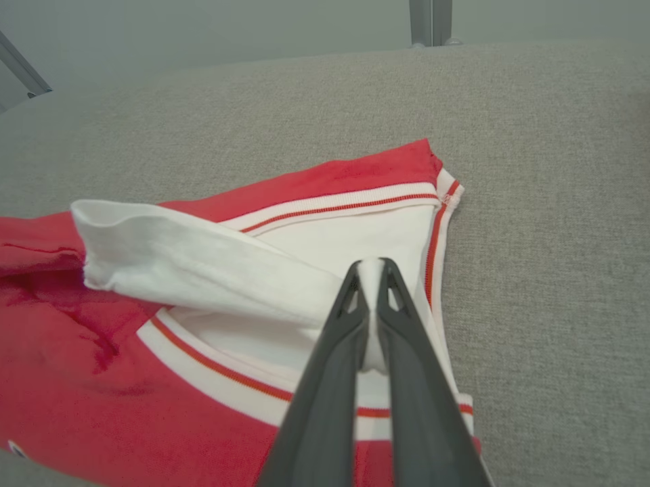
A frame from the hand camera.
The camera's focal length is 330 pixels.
**closer to camera: the spot at (35,35) or the white sleeve @ (198,270)?**
The white sleeve @ (198,270)

**Would you say the spot at (143,21) or the spot at (581,289) is farther from the camera?**
The spot at (143,21)

**Is the spot at (499,160) out past 10 inches from the camera?**
No

